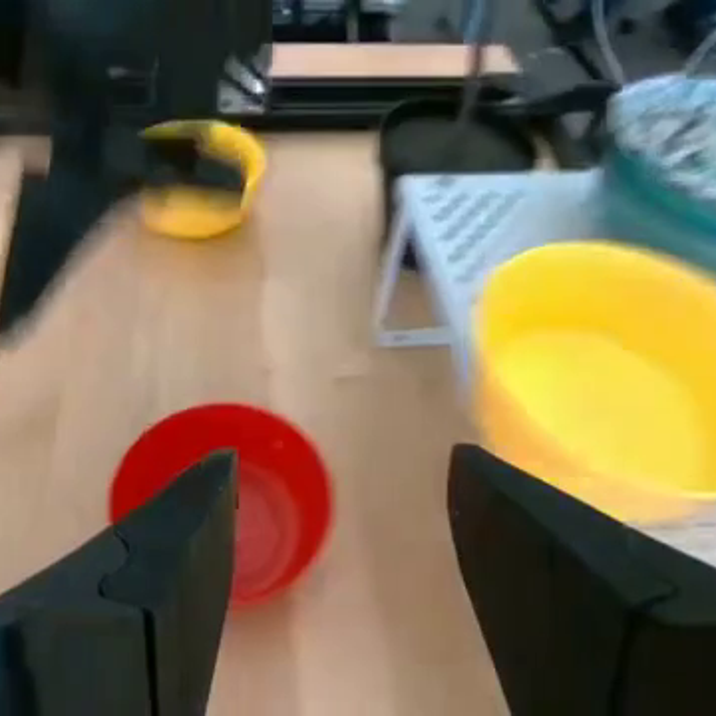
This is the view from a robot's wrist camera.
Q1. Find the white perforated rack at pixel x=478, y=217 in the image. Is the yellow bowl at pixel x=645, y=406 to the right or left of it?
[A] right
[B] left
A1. A

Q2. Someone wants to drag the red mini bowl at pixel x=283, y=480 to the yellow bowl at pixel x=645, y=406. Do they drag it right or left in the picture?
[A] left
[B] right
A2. B

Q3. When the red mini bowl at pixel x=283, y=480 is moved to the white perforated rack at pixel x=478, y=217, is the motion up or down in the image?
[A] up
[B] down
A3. A

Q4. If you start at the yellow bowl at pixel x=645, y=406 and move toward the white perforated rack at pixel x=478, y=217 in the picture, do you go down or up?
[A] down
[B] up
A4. B

